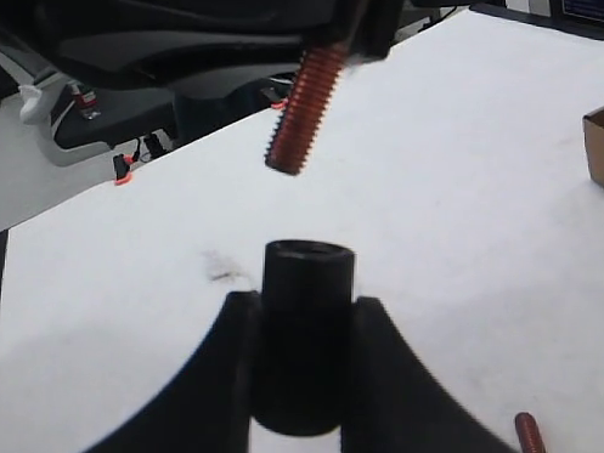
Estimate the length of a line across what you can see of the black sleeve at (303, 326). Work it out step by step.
Physical size ≈ 3.4 cm
Endpoints: (292, 435), (313, 241)
Size in the image = √((313 − 292)² + (435 − 241)²) = 195 px
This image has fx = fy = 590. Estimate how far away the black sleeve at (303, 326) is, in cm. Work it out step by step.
Distance = focal length × physical size ÷ size in the image = 590 × 3.4 ÷ 195 = 10.3 cm
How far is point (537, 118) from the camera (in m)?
0.480
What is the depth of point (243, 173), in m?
0.581
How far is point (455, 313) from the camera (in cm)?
34.5
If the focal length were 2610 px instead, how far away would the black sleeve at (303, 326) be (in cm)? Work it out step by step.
Distance = focal length × physical size ÷ size in the image = 2610 × 3.4 ÷ 195 = 45.5 cm
